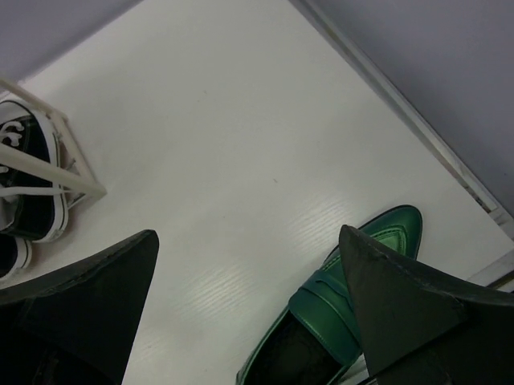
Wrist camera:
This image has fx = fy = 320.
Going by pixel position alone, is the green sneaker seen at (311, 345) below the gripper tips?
yes
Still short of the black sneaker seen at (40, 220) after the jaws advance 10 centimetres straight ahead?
yes
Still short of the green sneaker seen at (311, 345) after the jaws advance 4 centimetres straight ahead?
no
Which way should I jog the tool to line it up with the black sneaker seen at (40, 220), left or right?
left
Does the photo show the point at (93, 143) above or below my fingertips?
above
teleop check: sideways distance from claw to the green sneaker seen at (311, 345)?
right by 6.7 centimetres
